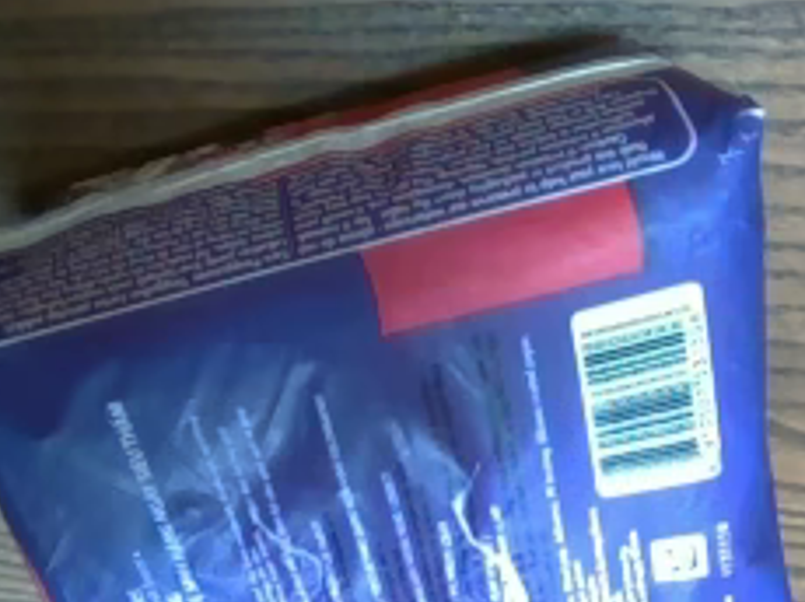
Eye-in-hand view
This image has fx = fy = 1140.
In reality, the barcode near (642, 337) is 1.9 centimeters wide.
